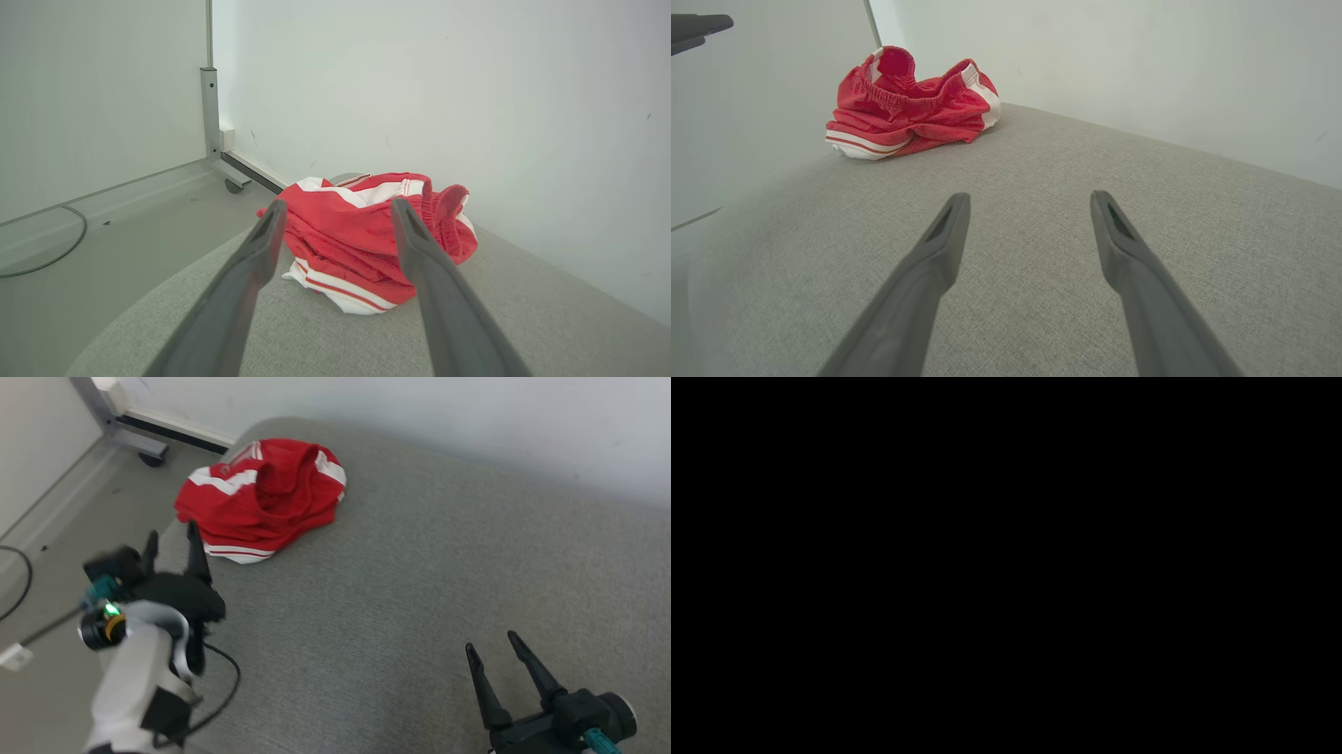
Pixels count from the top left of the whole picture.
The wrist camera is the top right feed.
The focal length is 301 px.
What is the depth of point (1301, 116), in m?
0.41
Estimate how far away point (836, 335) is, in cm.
19.9
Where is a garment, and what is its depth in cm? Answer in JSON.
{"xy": [912, 102], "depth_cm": 35.2}
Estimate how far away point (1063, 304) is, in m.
0.19
